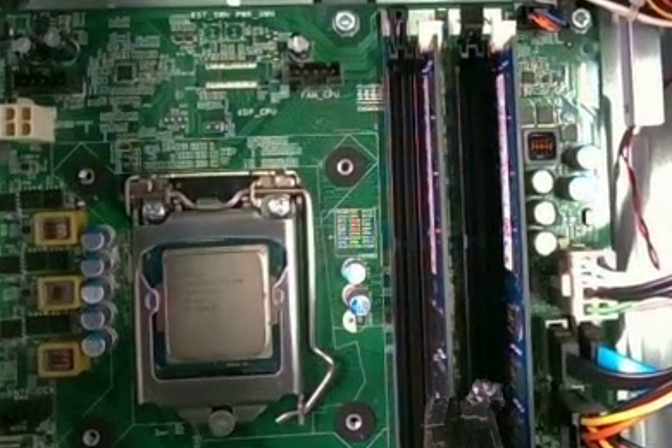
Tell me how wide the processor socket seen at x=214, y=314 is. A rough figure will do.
Just about 3 centimetres.
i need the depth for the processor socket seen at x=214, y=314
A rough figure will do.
Roughly 19 centimetres from the viewpoint.
